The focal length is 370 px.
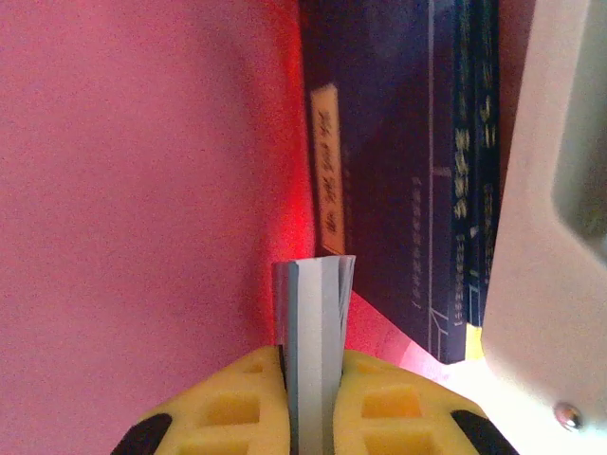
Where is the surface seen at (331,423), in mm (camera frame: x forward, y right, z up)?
(72, 5, -39)

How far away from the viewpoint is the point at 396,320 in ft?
0.514

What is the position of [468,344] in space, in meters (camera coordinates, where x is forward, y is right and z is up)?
(0.128, 0.056, -0.041)

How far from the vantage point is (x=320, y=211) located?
219mm

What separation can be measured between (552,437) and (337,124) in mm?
149

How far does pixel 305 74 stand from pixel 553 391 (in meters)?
0.188

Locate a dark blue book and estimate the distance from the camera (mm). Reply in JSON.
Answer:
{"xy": [398, 189], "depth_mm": 144}

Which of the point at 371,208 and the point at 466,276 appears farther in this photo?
the point at 371,208

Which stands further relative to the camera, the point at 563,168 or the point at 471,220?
the point at 471,220

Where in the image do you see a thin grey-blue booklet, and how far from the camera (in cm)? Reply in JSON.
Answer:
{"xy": [313, 302], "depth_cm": 7.2}

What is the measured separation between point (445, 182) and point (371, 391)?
0.075m

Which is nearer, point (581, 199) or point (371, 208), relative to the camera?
point (581, 199)

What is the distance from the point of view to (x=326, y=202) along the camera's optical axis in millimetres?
209

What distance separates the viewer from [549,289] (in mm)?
83

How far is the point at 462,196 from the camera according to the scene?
0.117 m

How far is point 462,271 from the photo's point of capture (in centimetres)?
12.1

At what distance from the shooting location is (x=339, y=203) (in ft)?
0.642

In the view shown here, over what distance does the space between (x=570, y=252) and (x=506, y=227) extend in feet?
0.053

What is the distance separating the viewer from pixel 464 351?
0.128 metres
